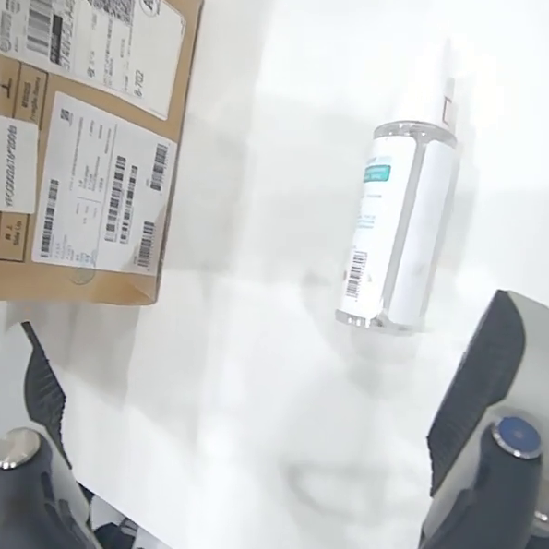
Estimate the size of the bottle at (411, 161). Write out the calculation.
Actual size ≈ 13.1 cm
Opposite edges: (375, 327), (433, 65)
Size in the image = √((433 − 375)² + (327 − 65)²) = 268 px
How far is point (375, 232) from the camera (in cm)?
20.6
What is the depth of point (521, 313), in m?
0.090
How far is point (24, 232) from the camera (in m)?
0.261
